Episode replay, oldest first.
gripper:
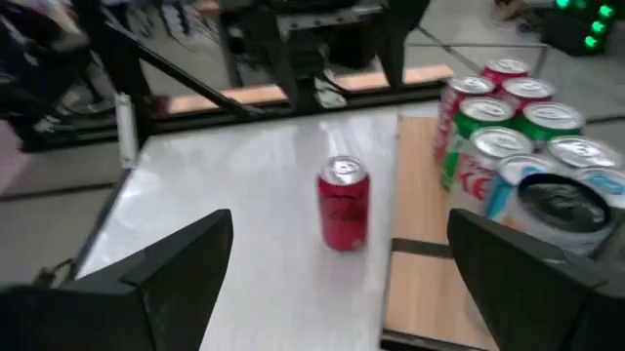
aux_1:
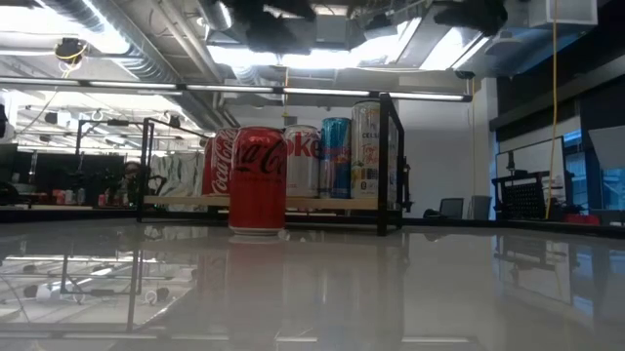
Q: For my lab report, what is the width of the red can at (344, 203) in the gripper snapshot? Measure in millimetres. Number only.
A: 60
